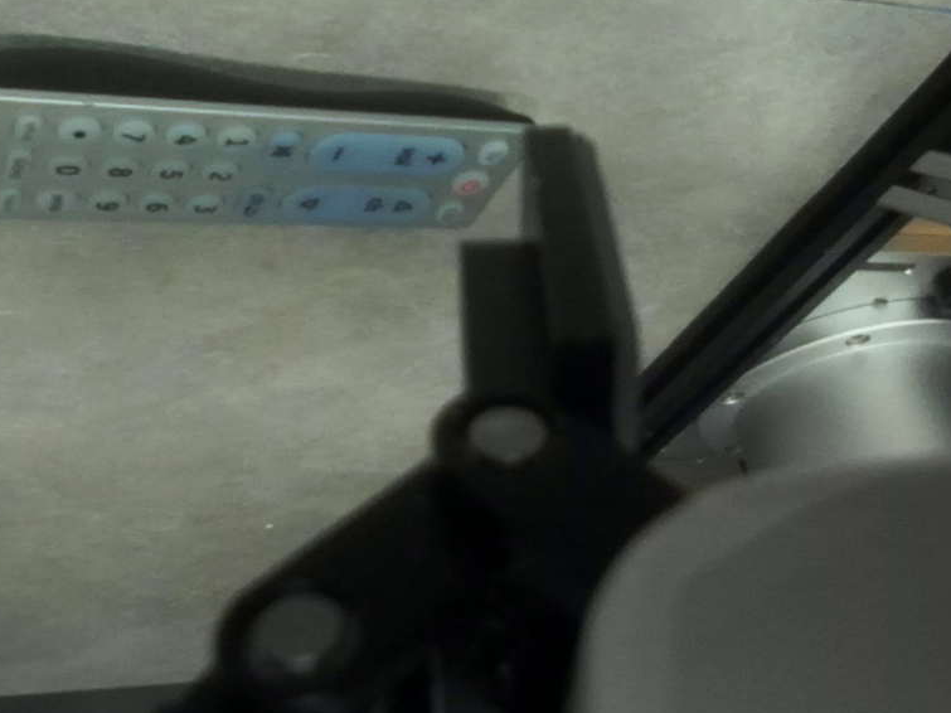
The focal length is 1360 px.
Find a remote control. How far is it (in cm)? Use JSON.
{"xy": [61, 132], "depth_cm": 30.3}
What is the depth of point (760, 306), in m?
0.473
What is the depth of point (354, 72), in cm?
34.5
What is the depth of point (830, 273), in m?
0.450
